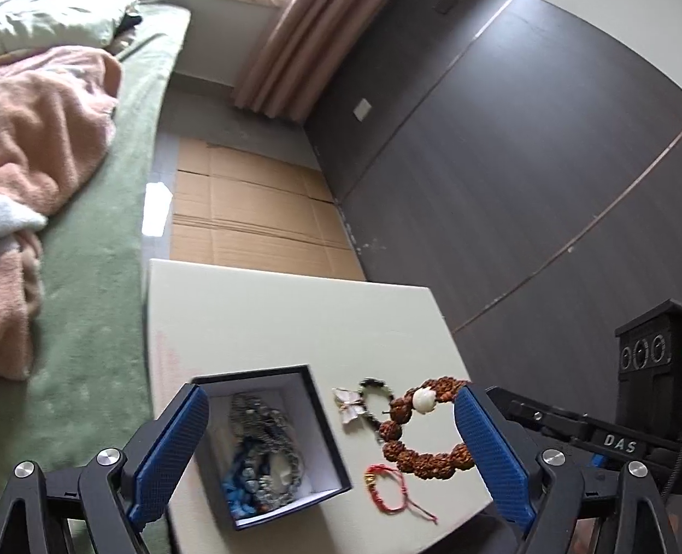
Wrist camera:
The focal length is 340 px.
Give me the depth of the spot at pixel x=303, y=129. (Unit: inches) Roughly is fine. It's roughly 70in from the lens.
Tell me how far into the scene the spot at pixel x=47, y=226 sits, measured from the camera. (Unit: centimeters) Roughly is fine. 26cm from the camera.
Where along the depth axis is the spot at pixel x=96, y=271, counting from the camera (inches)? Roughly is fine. Roughly 11in.
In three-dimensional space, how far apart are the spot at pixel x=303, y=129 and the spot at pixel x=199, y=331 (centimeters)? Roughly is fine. It's about 173cm.
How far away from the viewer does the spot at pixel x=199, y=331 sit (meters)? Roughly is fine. I'd say 0.31m.
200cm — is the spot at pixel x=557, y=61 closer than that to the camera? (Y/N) Y
